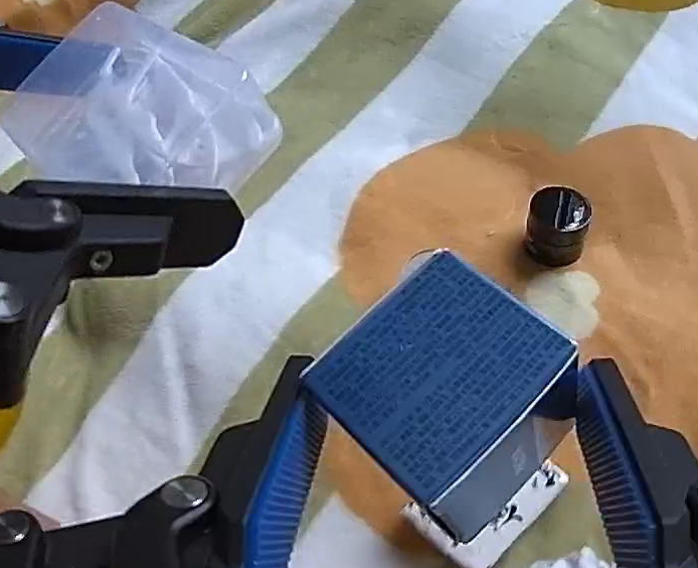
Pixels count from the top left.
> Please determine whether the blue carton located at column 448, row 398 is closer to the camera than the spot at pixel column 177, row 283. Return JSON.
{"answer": true}
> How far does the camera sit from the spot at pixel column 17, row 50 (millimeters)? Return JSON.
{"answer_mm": 155}
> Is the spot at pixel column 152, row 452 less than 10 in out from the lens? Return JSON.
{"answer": false}
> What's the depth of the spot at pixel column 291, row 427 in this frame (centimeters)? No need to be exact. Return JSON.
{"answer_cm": 9}
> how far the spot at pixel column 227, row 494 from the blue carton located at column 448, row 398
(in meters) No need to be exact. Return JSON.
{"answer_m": 0.04}
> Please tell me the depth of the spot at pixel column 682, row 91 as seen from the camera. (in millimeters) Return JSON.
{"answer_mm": 365}
